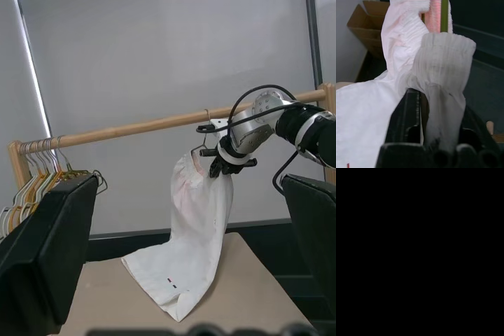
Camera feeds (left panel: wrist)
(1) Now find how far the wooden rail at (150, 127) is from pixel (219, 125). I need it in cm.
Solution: 23.1 centimetres
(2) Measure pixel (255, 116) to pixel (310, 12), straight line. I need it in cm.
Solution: 83.2 centimetres
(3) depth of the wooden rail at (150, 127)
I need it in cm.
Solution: 70.3 centimetres
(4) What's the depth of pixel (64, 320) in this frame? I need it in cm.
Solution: 7.3 centimetres
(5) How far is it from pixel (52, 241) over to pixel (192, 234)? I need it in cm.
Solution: 58.9 centimetres
